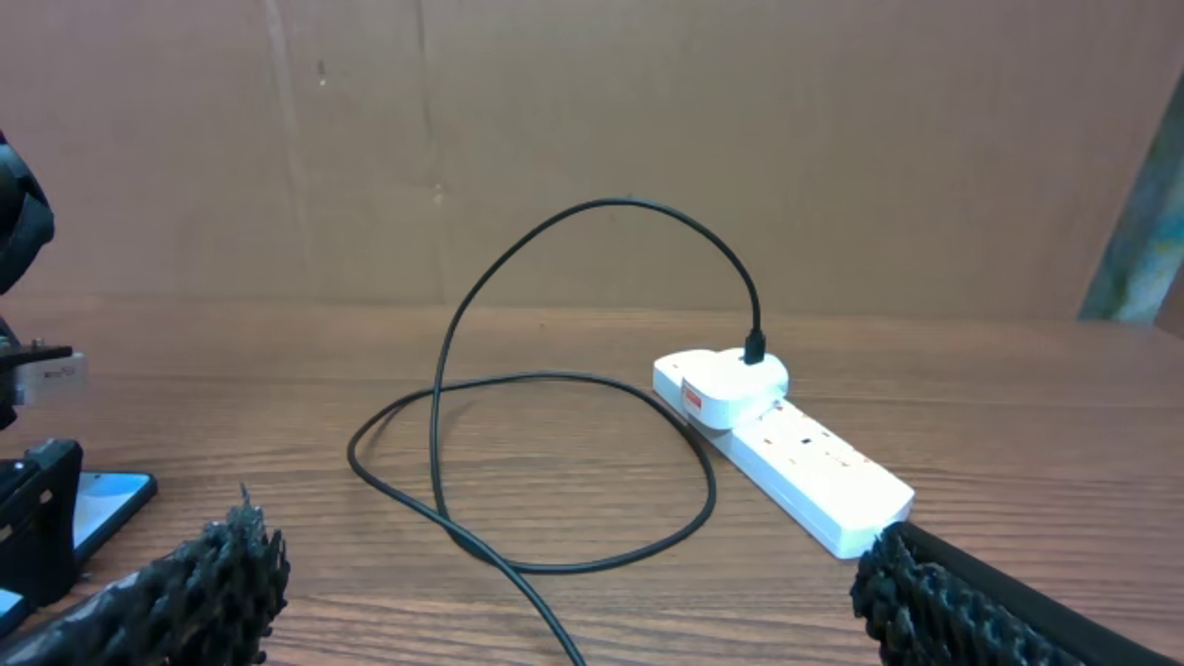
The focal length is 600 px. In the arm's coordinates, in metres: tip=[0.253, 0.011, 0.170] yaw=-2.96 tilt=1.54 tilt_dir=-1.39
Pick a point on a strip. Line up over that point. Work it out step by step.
Strip: at (796, 444)
Going straight down, the gripper lands: below the picture
Error right in the picture ≈ 0.130 m
Error up in the picture ≈ 0.235 m
Picture right, in the arm's axes = (cos(yaw), sin(yaw)) = (cos(-2.96), sin(-2.96)) = (-0.984, -0.181)
Picture up, in the arm's axes = (-sin(yaw), cos(yaw)) = (0.181, -0.984)
Move = error right · picture right + error up · picture up = 0.130 · (-0.984, -0.181) + 0.235 · (0.181, -0.984) = (-0.085, -0.255) m
Target = tip + move = (0.253, 0.011) + (-0.085, -0.255) = (0.168, -0.244) m
Length of the move = √((-0.085)² + (-0.255)²) = 0.269 m
Lined up before moving (within 0.02 m)? 0.269 ≥ 0.02, so no
